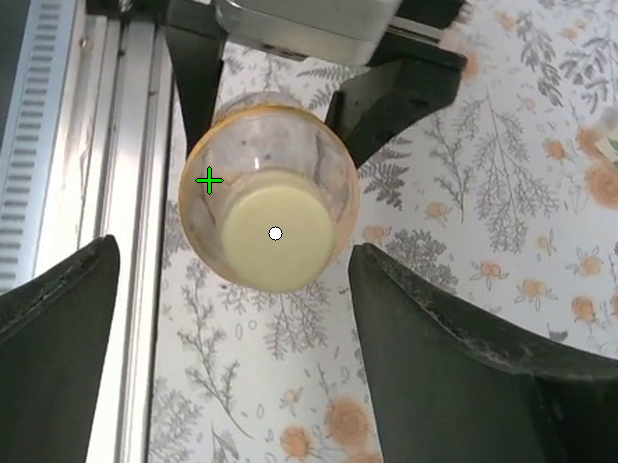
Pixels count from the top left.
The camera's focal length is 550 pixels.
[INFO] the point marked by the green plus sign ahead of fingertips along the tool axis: 1.3 inches
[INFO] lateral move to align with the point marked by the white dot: 0.4 inches to the right
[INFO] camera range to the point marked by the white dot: 5.6 inches
